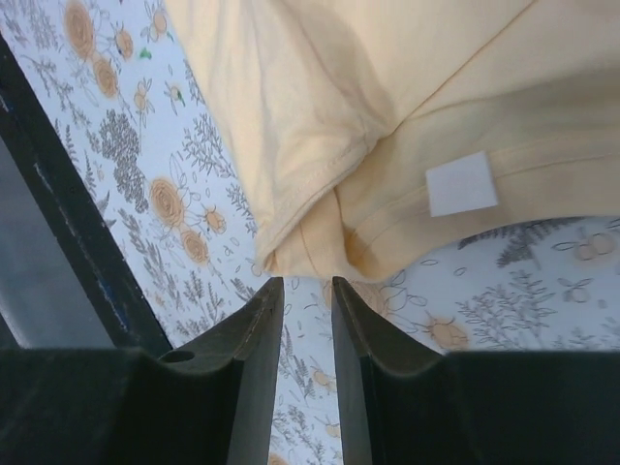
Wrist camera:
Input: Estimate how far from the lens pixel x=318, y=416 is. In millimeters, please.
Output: 288 mm
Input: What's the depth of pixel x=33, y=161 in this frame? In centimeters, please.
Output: 41.6 cm
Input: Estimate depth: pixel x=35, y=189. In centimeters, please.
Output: 43.9 cm
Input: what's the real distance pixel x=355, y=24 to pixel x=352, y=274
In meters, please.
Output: 0.117 m
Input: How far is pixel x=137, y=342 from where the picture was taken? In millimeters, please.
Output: 425 mm
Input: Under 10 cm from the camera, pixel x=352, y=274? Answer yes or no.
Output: no
